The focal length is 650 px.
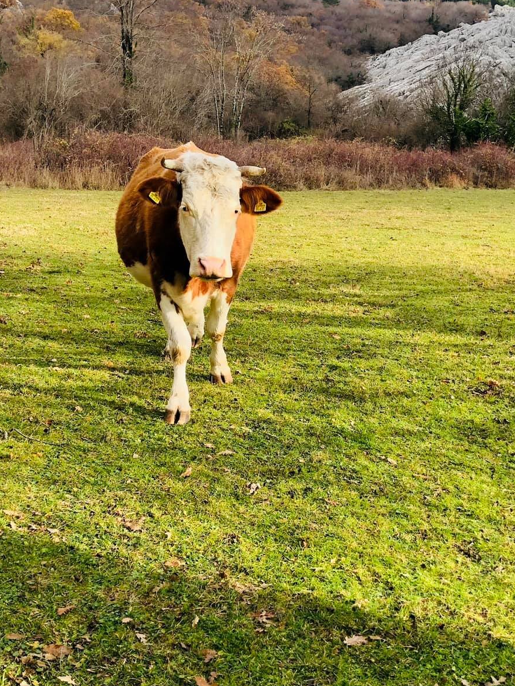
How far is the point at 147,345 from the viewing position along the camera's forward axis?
7718mm

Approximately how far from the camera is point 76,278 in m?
10.9

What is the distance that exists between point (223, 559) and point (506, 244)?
13.6 meters

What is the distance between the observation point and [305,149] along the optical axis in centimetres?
3069

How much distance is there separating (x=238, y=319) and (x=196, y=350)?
156 cm

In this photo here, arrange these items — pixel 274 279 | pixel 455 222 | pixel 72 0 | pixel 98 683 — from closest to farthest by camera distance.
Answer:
1. pixel 98 683
2. pixel 274 279
3. pixel 455 222
4. pixel 72 0

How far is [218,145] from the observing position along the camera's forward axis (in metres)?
32.5

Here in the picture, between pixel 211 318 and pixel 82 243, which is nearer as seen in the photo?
pixel 211 318

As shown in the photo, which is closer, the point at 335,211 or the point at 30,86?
the point at 335,211

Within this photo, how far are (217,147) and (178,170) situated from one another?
28.3 metres

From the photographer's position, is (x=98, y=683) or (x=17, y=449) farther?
(x=17, y=449)

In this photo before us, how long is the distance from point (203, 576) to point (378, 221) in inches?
649

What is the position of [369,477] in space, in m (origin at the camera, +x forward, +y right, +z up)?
(5.00, 0.84, -1.00)

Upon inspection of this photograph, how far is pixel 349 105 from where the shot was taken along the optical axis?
48.1 meters

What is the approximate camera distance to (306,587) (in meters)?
3.73

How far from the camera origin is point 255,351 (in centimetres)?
778

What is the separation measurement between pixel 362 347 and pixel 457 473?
311 cm

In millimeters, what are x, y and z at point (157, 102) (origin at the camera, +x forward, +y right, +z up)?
(34786, -5504, 13183)

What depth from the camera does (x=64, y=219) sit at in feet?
57.0

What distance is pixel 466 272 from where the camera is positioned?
12392mm

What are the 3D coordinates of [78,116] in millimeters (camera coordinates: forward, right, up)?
(32701, -9222, 11677)

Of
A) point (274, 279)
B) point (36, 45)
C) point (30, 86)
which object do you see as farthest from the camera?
point (36, 45)

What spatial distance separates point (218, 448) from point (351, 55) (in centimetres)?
7226
